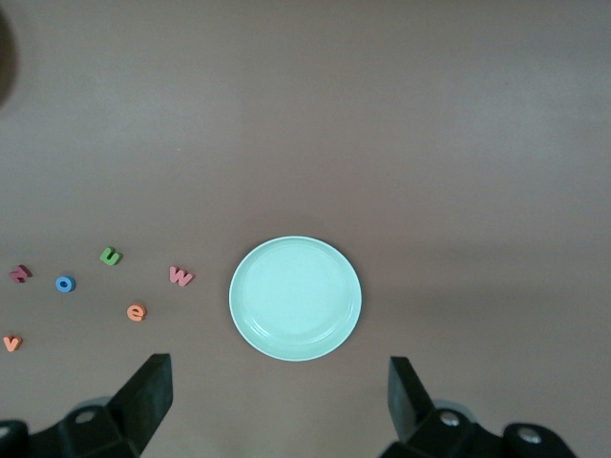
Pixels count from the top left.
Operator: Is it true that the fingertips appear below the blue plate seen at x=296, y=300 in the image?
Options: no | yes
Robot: yes
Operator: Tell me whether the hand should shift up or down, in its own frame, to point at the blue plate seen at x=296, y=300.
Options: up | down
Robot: down
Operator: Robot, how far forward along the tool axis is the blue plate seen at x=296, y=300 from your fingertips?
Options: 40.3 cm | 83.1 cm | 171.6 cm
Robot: 40.3 cm
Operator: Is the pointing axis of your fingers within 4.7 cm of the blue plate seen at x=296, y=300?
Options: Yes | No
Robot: No
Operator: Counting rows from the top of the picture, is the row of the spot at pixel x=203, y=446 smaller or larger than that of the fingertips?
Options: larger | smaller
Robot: larger
